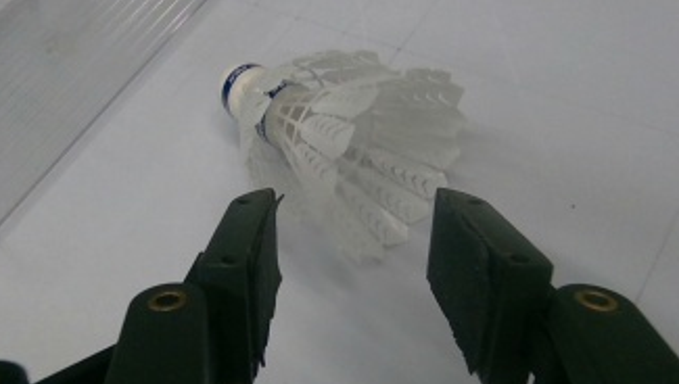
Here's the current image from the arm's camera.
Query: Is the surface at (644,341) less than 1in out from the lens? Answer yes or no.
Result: no
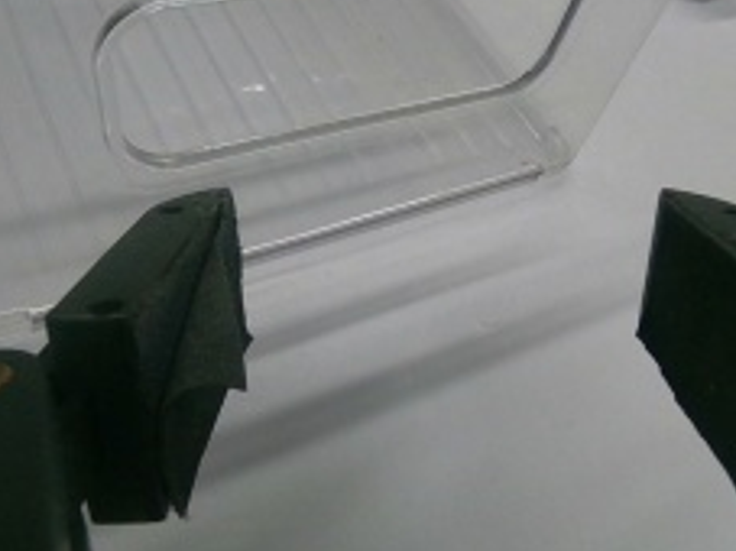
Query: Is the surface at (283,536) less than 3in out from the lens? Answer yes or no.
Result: no
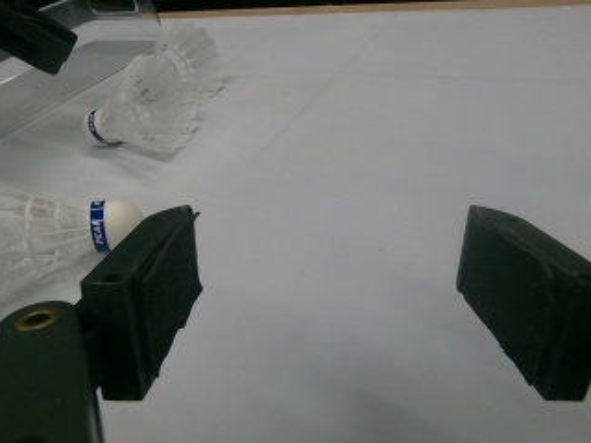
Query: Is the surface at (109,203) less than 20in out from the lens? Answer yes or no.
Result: yes
